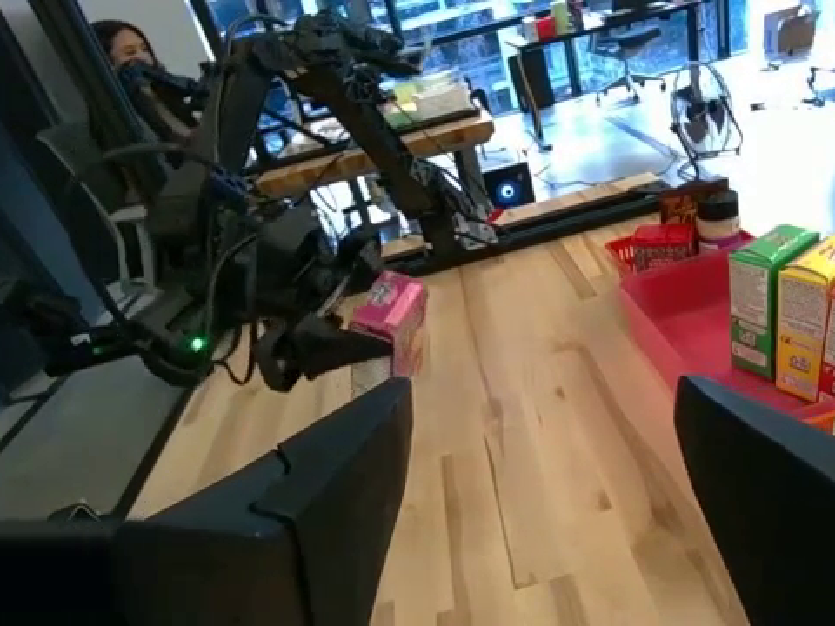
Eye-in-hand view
> Along the approach direction, how far is the green box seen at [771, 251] past the fingertips? Answer in a sentence.
Along the gripper's pointing direction, the green box lies ahead of the fingertips by 0.364 meters.
> Align with the green box: left or right? Answer in a sentence.
To line up with the green box, the gripper must shift right.
